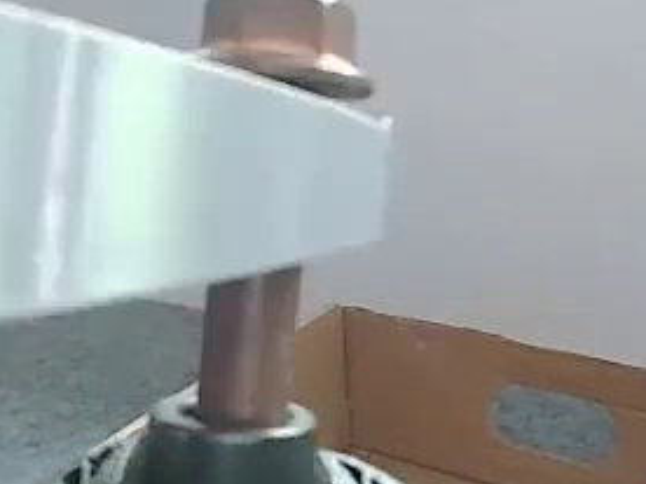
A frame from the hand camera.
- Find the depth of the bolt located at (277, 31). In cm, please.
- 11.7cm
- Which one is more in the foreground, the point at (438, 104) or the point at (24, 344)?
- the point at (438, 104)
- How far back from the lens is the point at (450, 120)? In cm, please.
- 51.8cm
- The point at (438, 104) is how far from the bolt located at (277, 31)? In cm, please.
- 40.8cm
- The point at (478, 365) is how far from the camera? In cm, please.
- 42.5cm
- Find the depth of the point at (471, 396). In cm, please.
- 43.1cm
- Looking at this photo, what's the depth of the point at (111, 419)? In cm, please.
- 51.0cm
- Work out how far the point at (382, 375) is from the camera's viewpoint. In cm, please.
- 45.3cm
